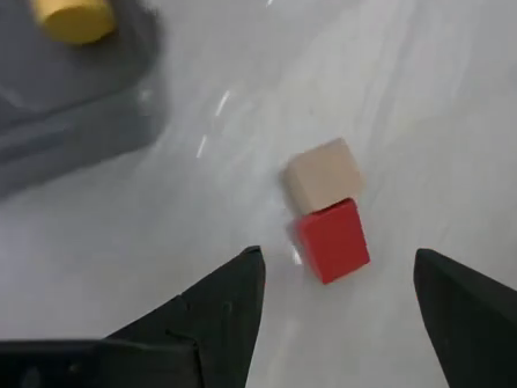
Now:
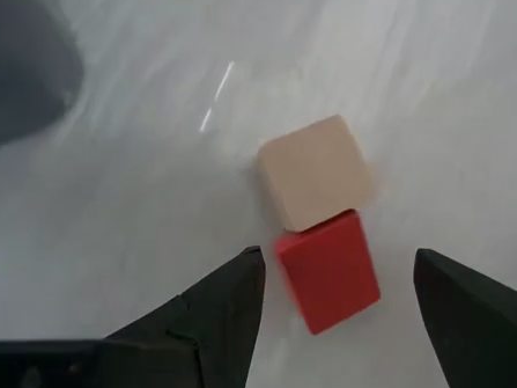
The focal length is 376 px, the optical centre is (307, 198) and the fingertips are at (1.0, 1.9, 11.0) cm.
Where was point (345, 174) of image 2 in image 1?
[345, 175]
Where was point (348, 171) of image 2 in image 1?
[347, 174]
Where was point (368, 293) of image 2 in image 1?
[361, 257]
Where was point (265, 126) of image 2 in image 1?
[289, 146]
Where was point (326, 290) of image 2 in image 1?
[332, 251]
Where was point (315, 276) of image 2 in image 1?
[325, 241]
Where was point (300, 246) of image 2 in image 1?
[313, 223]
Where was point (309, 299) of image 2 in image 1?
[321, 258]
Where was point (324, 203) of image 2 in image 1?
[330, 193]
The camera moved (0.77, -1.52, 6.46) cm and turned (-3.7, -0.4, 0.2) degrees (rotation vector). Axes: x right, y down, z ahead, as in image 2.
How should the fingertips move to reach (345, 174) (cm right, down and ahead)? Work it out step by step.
In image 1: (345, 175)
Lens distortion: small
Corrected for the turn = (345, 175) rotated by (3.7, 0.4, -0.2) degrees = (348, 150)
Disparity in y = 150 − 174 = -24 px
Pixels from centre = 150 − 198 = -48 px
Depth = (focal length × move down − pixels from centre × move ahead) / disparity = (376 × (-1.52) − (-48) × 6.46) / (-24) = (-571.52 − (-310.08)) / (-24) = -261.44 / (-24) = 10.9 cm
Right of the camera = (x − centre x) × depth / focal length = (345 − 307) × 10.9 / 376 = 1.1 cm
Down from the camera = (y − centre y) × depth / focal length = (174 − 198) × 10.9 / 376 = -0.7 cm
From the fingertips = (right, down, depth) − fingertips = (1.1, -0.7, 10.9) − (1.0, 1.9, 11.0) = (0.1, -2.6, -0.1) cm
Between the fingers? no
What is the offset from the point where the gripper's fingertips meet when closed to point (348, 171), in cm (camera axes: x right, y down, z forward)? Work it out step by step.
In image 1: (347, 174)
Lens distortion: small
Corrected for the turn = (347, 174) rotated by (3.7, 0.4, -0.2) degrees = (350, 149)
Disparity in y = 149 − 171 = -22 px
Pixels from centre = 149 − 198 = -49 px
Depth = (focal length × move down − pixels from centre × move ahead) / disparity = (376 × (-1.52) − (-49) × 6.46) / (-22) = (-571.52 − (-316.54)) / (-22) = -254.98 / (-22) = 11.6 cm
Right of the camera = (x − centre x) × depth / focal length = (348 − 307) × 11.6 / 376 = 1.3 cm
Down from the camera = (y − centre y) × depth / focal length = (171 − 198) × 11.6 / 376 = -0.8 cm
From the fingertips = (right, down, depth) − fingertips = (1.3, -0.8, 11.6) − (1.0, 1.9, 11.0) = (0.3, -2.7, 0.6) cm
Between the fingers? no
